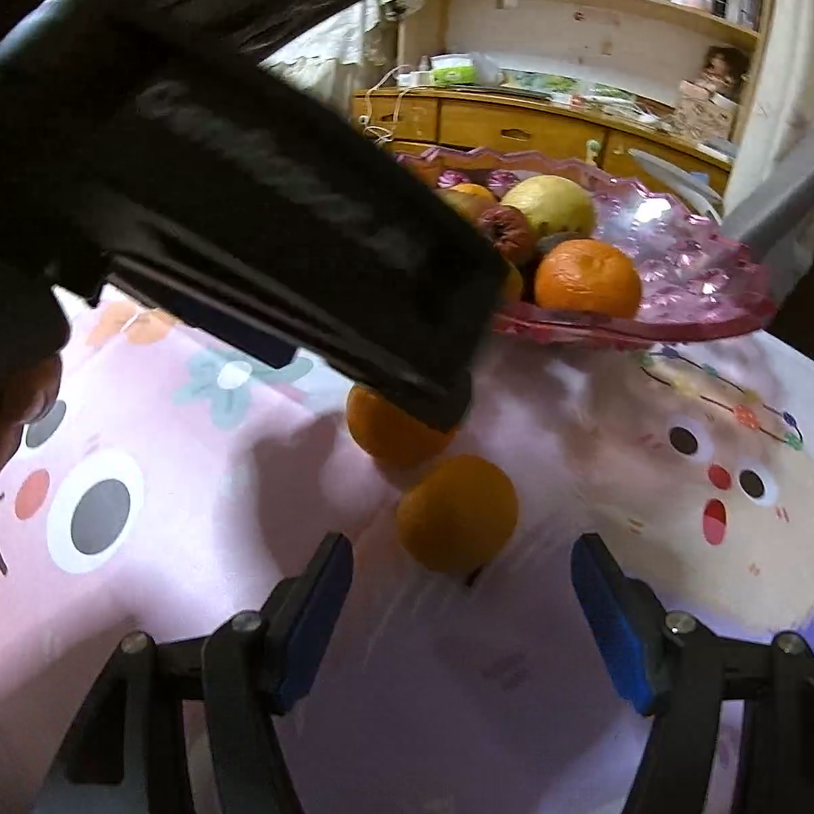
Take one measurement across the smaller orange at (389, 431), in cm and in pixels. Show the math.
True size ≈ 3.8 cm
Endpoints: (346, 413), (437, 453)
Apparent size = √((437 - 346)² + (453 - 413)²) = 99 px
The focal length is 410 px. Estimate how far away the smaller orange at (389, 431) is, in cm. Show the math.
Depth = focal length × true size / apparent size = 410 × 3.8 / 99 = 15.7 cm
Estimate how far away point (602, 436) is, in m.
0.188
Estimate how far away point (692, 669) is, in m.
0.056
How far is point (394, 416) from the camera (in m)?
0.146
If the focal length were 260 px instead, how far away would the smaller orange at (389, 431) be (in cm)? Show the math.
Depth = focal length × true size / apparent size = 260 × 3.8 / 99 = 10.0 cm
